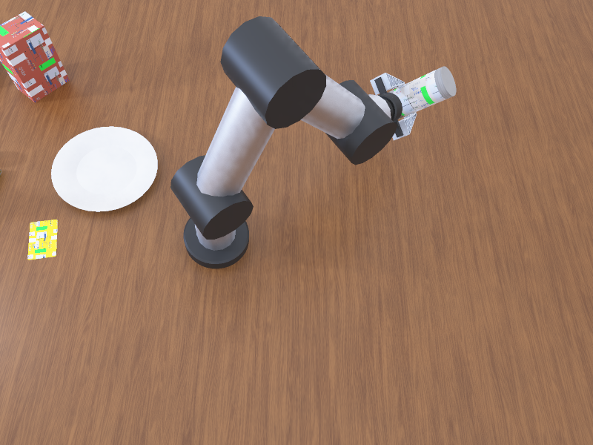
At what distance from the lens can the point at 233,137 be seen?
674mm

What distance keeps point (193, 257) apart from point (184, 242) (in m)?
0.036

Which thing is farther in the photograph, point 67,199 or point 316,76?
point 67,199

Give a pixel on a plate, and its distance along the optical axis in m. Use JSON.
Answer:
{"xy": [104, 168], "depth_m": 1.020}

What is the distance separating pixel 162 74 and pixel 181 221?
0.432m

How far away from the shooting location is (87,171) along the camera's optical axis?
101.1 centimetres

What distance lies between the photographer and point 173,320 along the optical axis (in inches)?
34.95

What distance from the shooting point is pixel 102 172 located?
101.5 centimetres

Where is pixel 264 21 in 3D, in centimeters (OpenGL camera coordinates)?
(-4.3, 27.3, -61.2)

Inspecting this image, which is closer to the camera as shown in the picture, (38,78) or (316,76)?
(316,76)

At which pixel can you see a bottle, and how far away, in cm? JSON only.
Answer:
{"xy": [425, 90], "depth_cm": 94.4}

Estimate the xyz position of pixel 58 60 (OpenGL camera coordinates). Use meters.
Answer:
(-0.562, 0.382, -1.064)

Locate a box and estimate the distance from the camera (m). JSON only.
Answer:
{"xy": [30, 57], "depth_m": 1.002}

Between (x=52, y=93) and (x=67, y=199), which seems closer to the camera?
(x=67, y=199)

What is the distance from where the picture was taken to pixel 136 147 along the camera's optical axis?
3.433ft

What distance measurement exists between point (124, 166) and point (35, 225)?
22.1 cm

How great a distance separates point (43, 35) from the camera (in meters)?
0.995

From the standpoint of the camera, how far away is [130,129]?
1.080m

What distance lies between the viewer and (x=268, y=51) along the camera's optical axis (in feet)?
1.924

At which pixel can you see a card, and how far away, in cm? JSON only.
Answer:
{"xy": [42, 239], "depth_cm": 93.3}

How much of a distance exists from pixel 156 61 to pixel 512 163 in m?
0.963
